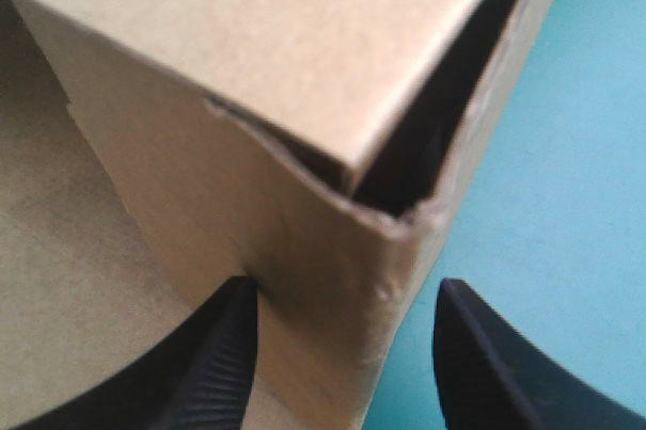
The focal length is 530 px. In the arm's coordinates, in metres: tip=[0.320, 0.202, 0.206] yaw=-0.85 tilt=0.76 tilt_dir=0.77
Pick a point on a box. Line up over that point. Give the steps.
Box: pixel (285, 107)
Going straight down, the gripper lands at: (346, 314)
Error right in the picture ≈ -0.008 m
Error up in the picture ≈ 0.021 m
Picture right, in the arm's axes = (cos(yaw), sin(yaw)) = (cos(-0.85), sin(-0.85)) = (0.660, -0.751)
Picture up, in the arm's axes = (-sin(yaw), cos(yaw)) = (0.751, 0.660)
Move = error right × picture right + error up × picture up = -0.008 × (0.660, -0.751) + 0.021 × (0.751, 0.660) = (0.010, 0.020) m
New position = tip + move = (0.320, 0.202) + (0.010, 0.020) = (0.330, 0.222) m
Length of the move = √(0.010² + 0.020²) = 0.022 m
Lined up to begin with (within 0.02 m)? 0.022 ≥ 0.02, so no
